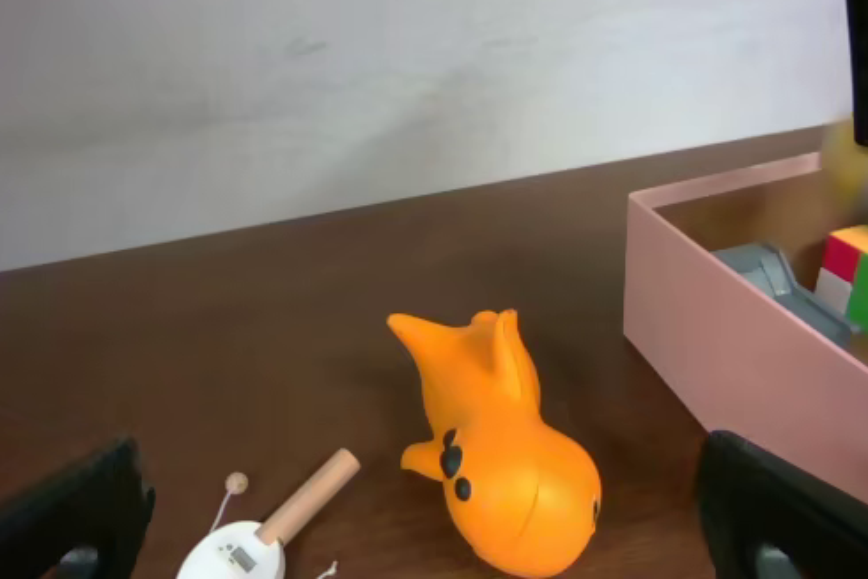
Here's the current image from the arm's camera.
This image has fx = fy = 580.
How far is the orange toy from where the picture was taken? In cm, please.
The orange toy lies at roughly 22.4 centimeters from the camera.
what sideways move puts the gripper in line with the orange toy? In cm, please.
The arm's lateral step to align the jaws with the orange toy is 3.5 centimeters to the right.
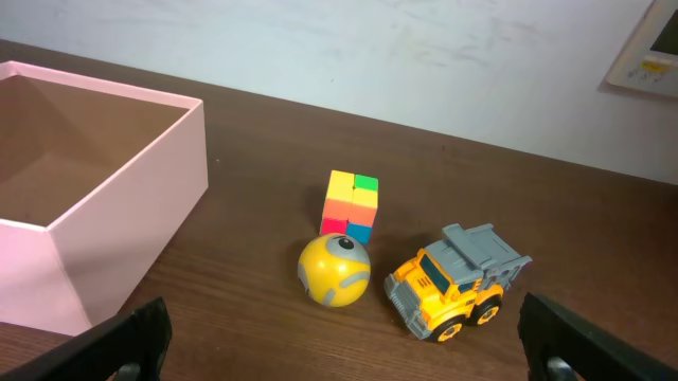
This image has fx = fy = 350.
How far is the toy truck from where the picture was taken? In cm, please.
The toy truck lies at roughly 25.0 centimeters from the camera.
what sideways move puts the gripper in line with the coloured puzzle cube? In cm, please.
The arm's lateral step to align the jaws with the coloured puzzle cube is 1.2 centimeters to the right.
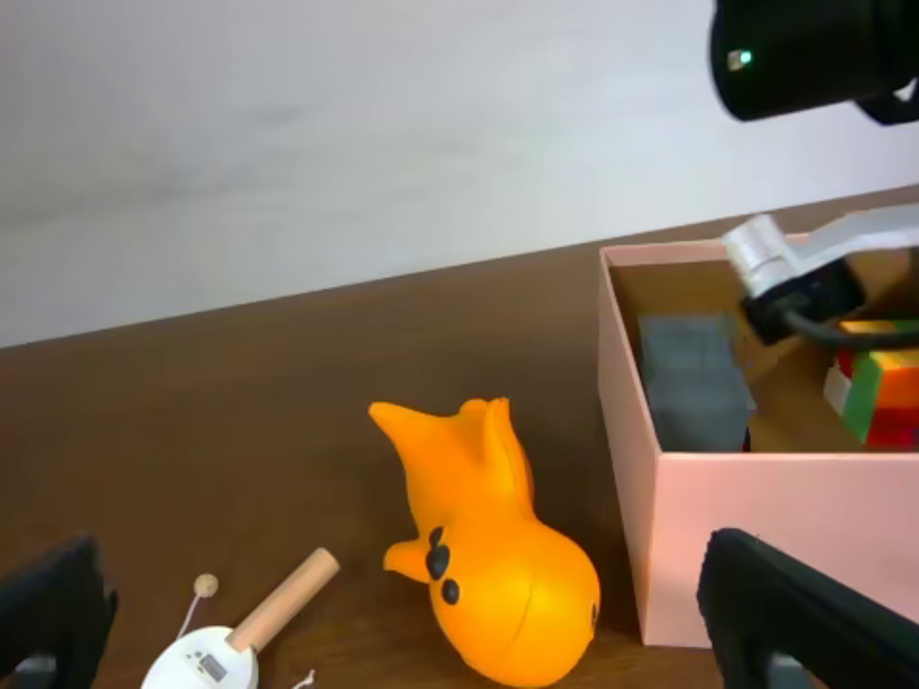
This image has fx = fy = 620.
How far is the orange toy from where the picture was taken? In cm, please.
The orange toy lies at roughly 22.4 centimeters from the camera.
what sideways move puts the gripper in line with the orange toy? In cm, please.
The arm's lateral step to align the jaws with the orange toy is 3.5 centimeters to the right.
